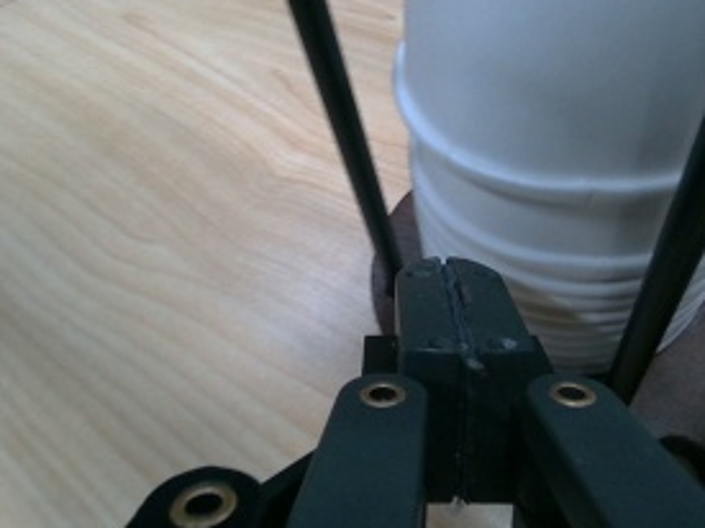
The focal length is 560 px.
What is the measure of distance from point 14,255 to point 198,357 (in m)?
0.096

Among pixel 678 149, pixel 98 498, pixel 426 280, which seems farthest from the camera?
pixel 98 498

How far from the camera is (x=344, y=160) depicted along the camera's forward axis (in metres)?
0.117

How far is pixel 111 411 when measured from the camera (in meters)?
0.170

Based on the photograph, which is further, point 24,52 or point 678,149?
point 24,52

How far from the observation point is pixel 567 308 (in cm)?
9.5

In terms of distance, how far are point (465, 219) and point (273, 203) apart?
0.125m

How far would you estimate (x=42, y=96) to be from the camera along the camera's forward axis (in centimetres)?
28.3

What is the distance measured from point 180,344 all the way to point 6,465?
0.057m

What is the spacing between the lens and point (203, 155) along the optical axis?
23.2cm

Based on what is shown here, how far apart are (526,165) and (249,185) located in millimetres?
153

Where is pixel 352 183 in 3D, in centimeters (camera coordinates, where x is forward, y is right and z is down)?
(12.3, 0.0, -1.8)

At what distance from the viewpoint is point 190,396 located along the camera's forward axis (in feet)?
0.548

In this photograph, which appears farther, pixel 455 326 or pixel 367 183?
pixel 367 183

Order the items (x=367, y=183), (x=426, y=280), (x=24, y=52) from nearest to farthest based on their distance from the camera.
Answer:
(x=426, y=280), (x=367, y=183), (x=24, y=52)

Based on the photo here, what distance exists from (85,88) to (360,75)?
0.136m

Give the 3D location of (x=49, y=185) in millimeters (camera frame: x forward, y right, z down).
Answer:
(240, -123, -32)

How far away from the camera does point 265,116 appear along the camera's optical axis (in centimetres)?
23.8

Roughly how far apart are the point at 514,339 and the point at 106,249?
17.6cm

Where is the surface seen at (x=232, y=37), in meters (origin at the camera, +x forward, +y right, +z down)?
(0.282, -0.058, -0.112)

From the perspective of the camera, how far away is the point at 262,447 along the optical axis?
153 millimetres

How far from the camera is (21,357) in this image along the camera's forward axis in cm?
18.9

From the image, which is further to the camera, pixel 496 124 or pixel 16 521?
pixel 16 521
